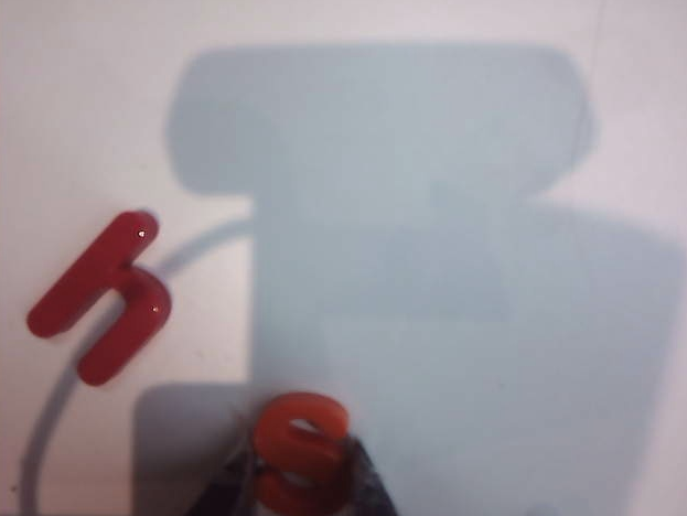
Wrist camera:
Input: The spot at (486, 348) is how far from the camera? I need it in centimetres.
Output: About 9.7 centimetres.
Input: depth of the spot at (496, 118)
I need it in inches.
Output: About 3.7 inches.
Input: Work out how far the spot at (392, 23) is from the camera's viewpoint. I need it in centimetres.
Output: About 9.2 centimetres.
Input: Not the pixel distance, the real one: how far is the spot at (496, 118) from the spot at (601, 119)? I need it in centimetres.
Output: About 1.9 centimetres.
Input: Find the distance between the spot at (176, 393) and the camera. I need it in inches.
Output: About 3.9 inches.
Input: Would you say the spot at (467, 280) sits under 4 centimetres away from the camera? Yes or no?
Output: No.
